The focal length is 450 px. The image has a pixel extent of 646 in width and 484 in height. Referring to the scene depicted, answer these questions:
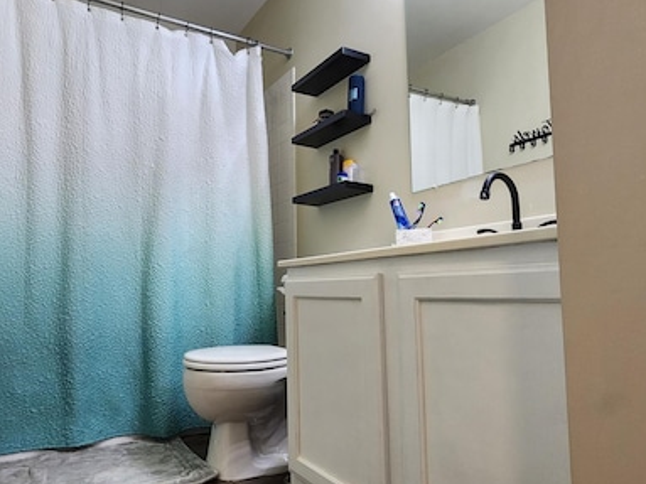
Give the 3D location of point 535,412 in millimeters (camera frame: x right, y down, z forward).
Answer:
(314, 255, 709)

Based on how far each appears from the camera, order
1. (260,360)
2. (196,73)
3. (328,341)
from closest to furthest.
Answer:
1. (328,341)
2. (260,360)
3. (196,73)

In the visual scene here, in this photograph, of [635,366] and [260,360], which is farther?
[260,360]

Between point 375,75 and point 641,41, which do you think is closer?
point 641,41

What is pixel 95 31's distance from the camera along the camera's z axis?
6.33 ft

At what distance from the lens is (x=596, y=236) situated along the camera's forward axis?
18.0 inches

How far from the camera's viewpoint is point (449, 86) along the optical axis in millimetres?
1556

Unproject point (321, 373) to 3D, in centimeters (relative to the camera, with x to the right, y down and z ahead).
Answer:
(-1, 34, 116)

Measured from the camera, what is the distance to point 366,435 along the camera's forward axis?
3.28ft

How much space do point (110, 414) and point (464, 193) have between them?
162 centimetres

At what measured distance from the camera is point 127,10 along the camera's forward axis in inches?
80.3

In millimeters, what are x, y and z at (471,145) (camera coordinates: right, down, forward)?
(455, -300, 1469)

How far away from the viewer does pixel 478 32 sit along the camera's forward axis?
1466 mm

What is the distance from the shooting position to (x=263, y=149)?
229cm

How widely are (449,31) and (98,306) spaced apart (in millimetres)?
1694

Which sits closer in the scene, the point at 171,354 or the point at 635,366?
the point at 635,366

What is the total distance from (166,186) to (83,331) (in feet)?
2.35

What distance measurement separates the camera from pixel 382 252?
3.29 feet

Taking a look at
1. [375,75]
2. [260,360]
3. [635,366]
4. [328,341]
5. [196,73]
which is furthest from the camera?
[196,73]

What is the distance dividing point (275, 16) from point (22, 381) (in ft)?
7.17

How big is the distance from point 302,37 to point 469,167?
4.17 ft

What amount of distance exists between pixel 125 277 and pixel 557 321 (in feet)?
5.58

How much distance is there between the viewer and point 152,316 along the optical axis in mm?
1917
